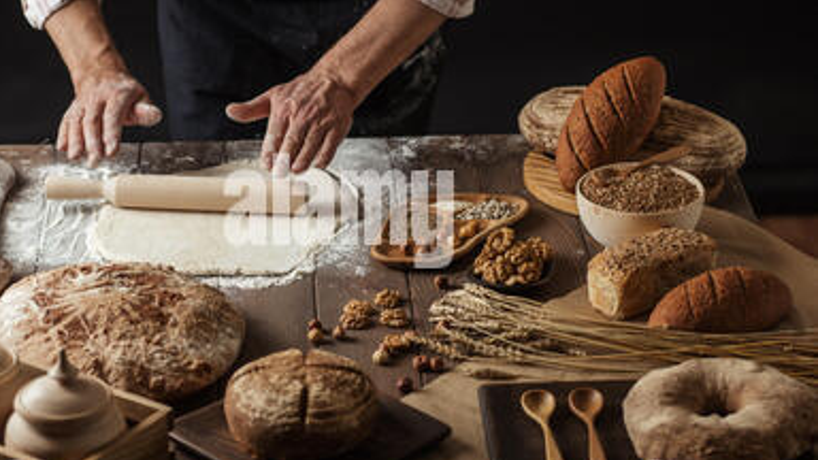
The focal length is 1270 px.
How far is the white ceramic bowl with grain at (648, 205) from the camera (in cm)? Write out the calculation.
Edge pixels: (578, 212), (704, 186)
Physical size ≈ 24.0 cm
Apparent size = √((704 - 578)² + (212 - 186)²) = 129 px
Depth = focal length × physical size / apparent size = 1270 × 24.0 / 129 = 236.3 cm
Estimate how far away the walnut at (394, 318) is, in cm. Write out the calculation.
Edge pixels: (378, 318), (410, 318)
Physical size ≈ 5.6 cm
Apparent size = 410 - 378 = 32 px
Depth = focal length × physical size / apparent size = 1270 × 5.6 / 32 = 222.2 cm
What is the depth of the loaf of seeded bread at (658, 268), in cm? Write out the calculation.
Edge pixels: (595, 310), (704, 233)
Physical size ≈ 23.1 cm
Apparent size = √((704 - 595)² + (310 - 233)²) = 133 px
Depth = focal length × physical size / apparent size = 1270 × 23.1 / 133 = 220.6 cm
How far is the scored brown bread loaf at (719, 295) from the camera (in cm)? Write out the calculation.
Edge pixels: (655, 305), (792, 304)
Physical size ≈ 22.8 cm
Apparent size = √((792 - 655)² + (305 - 304)²) = 137 px
Depth = focal length × physical size / apparent size = 1270 × 22.8 / 137 = 211.4 cm
